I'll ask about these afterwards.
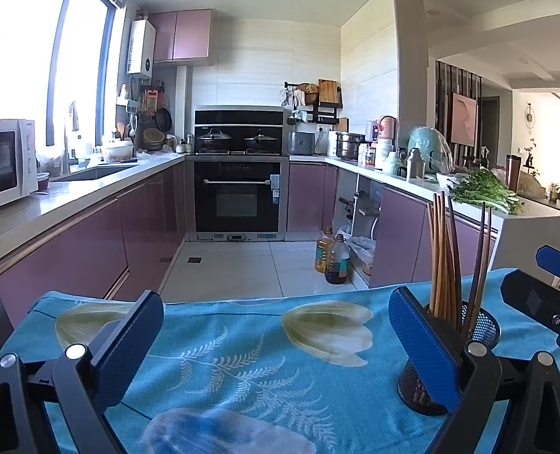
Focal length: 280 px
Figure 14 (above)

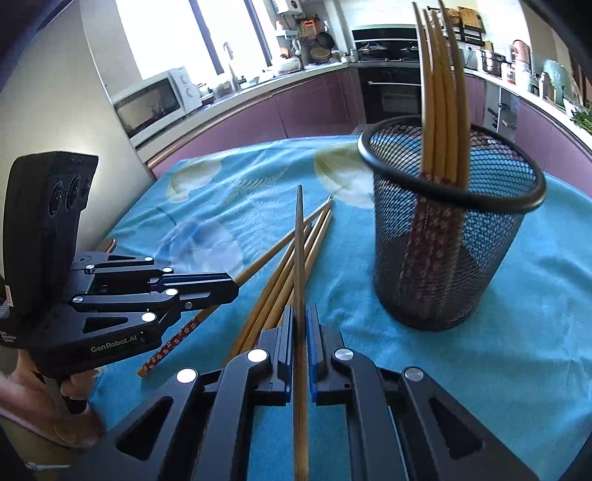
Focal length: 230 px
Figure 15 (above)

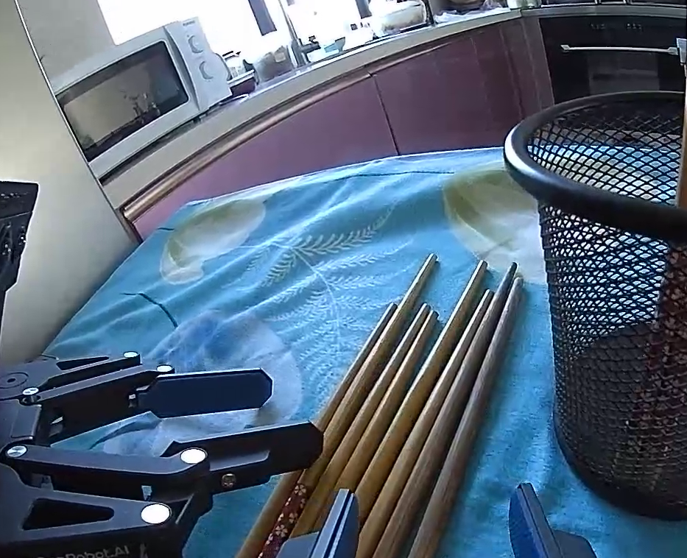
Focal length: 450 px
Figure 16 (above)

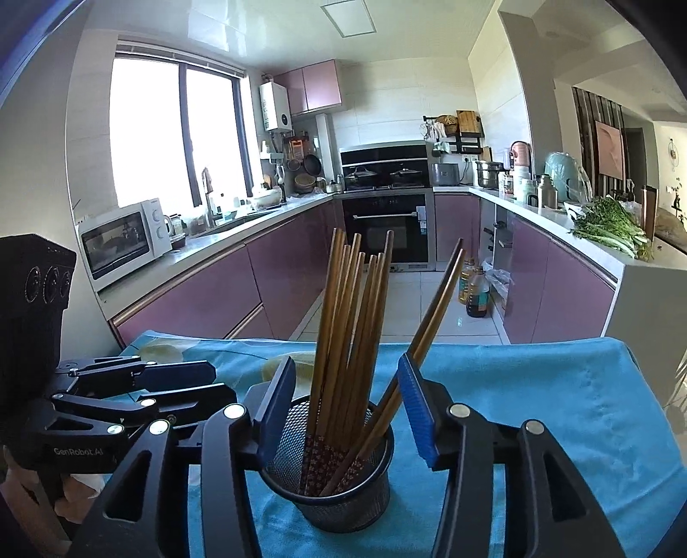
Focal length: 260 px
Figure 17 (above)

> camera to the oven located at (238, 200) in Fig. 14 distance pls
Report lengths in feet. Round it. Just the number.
8
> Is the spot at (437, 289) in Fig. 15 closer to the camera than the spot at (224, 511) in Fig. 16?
Yes
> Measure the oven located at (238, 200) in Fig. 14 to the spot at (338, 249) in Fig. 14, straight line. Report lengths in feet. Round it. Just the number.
3
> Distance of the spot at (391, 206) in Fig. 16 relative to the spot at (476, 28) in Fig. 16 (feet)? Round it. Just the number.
6
